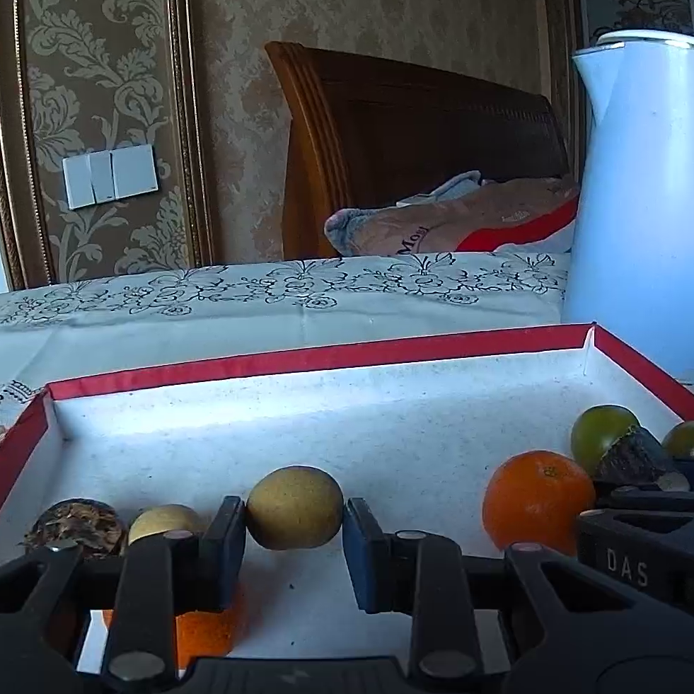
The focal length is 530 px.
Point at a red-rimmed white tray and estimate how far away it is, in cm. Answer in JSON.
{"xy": [414, 421], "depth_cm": 26.5}
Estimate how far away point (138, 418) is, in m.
0.269
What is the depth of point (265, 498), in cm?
14.9
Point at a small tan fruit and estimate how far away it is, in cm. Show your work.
Pixel: (296, 504)
Opposite edges: (293, 466), (296, 548)
Size in pixels = sqrt((296 - 293)^2 + (548 - 466)^2) = 82 px
True size: about 2.4 cm
Distance = focal length * true size / size in pixels = 530 * 2.4 / 82 = 15.5 cm
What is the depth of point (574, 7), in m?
2.284
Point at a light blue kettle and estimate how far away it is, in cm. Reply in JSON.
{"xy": [670, 243], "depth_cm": 27.1}
